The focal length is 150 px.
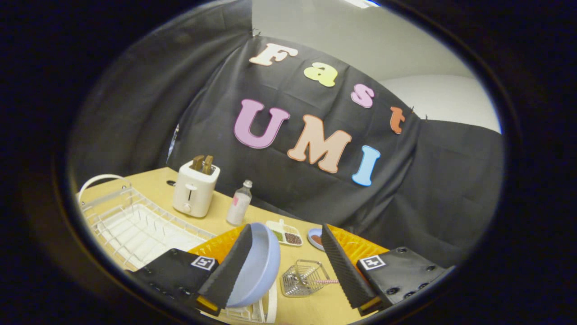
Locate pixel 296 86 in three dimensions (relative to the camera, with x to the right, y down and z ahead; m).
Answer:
(0.037, -0.634, 0.852)

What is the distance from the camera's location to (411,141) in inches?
38.94

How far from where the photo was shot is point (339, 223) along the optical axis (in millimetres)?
891

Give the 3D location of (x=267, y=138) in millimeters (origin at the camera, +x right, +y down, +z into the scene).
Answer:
(-139, -207, 851)

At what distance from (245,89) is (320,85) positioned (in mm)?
522

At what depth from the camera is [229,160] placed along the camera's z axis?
0.83 m

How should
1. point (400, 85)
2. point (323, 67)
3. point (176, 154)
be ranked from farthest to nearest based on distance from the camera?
point (400, 85), point (323, 67), point (176, 154)

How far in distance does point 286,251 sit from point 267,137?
692 millimetres

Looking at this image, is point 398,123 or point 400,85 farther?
point 400,85

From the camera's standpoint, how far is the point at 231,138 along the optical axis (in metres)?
0.82

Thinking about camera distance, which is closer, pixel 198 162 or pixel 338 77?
pixel 198 162

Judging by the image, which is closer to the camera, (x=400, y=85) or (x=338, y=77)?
(x=338, y=77)

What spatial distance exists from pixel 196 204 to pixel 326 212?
76.1cm

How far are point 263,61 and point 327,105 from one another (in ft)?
2.06

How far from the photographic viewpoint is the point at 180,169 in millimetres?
368

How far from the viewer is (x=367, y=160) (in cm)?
94.0

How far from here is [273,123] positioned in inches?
33.34

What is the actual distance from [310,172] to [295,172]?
0.09m

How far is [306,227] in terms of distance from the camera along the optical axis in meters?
0.67

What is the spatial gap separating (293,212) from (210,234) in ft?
2.17

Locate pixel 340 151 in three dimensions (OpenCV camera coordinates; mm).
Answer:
(314, -125, 908)

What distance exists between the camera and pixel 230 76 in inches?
29.98

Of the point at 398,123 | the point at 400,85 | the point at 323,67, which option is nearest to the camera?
the point at 323,67
